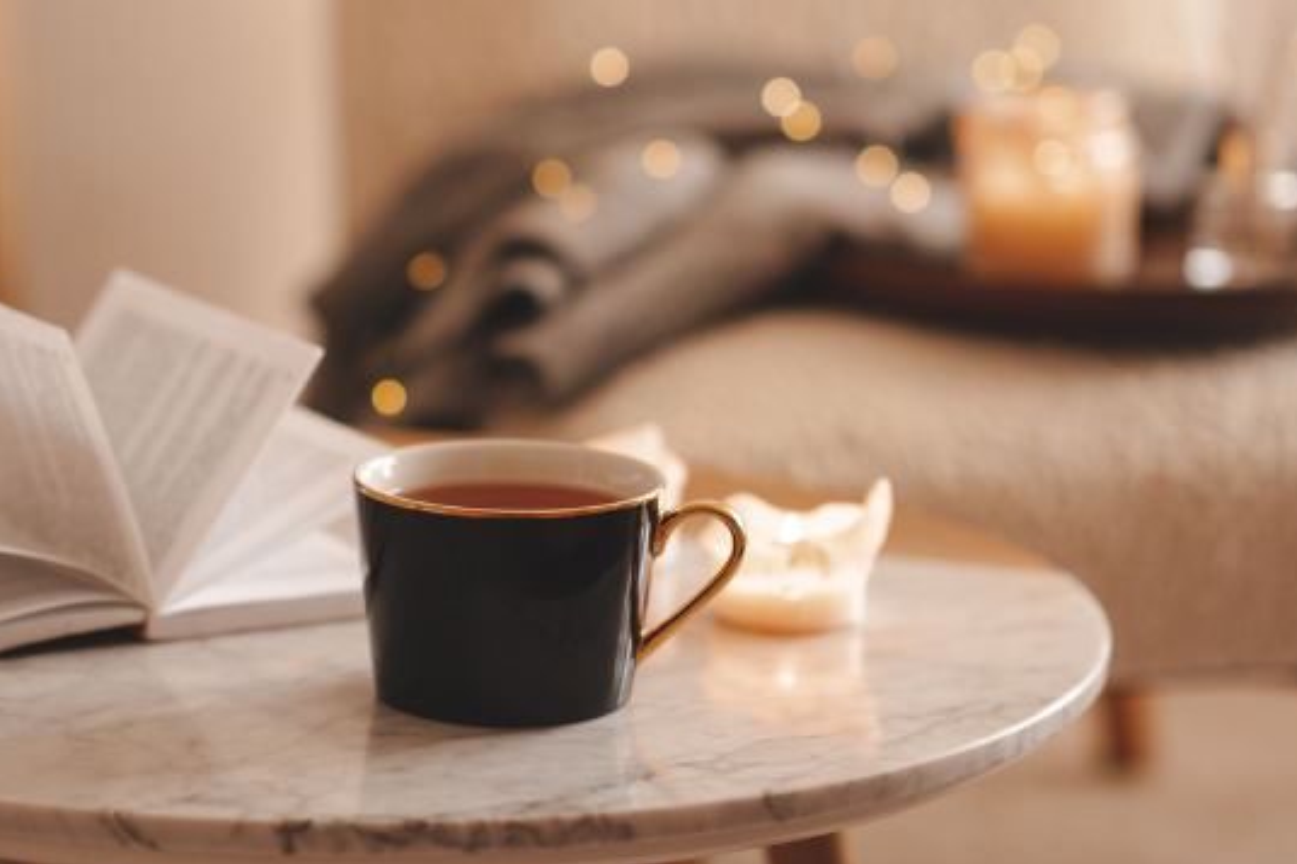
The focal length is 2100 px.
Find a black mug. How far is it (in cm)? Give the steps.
Position in the image: (516, 577)
Edge pixels: (366, 591), (744, 553)
Size in the image = sqrt((744 - 366)^2 + (591 - 553)^2) = 380 px
Physical size ≈ 10.5 cm
Distance from the camera = focal length * physical size / size in the image = 2100 * 10.5 / 380 = 58.0 cm
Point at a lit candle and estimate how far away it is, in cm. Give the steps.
Position in the image: (1051, 185)
Edge pixels: (1015, 95), (1092, 281)
Size in the image = sqrt((1092 - 1015)^2 + (281 - 95)^2) = 201 px
Physical size ≈ 11.1 cm
Distance from the camera = focal length * physical size / size in the image = 2100 * 11.1 / 201 = 116.0 cm
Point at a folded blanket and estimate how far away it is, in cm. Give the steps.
Position in the image: (644, 231)
Edge pixels: (325, 318), (1211, 100)
Size in the image = sqrt((1211 - 325)^2 + (318 - 100)^2) = 912 px
Physical size ≈ 52.0 cm
Distance from the camera = focal length * physical size / size in the image = 2100 * 52.0 / 912 = 119.7 cm
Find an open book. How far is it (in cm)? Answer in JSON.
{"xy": [66, 490], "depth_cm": 66.7}
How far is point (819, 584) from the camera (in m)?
0.672
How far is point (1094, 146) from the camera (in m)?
1.157
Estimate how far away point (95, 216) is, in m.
1.680
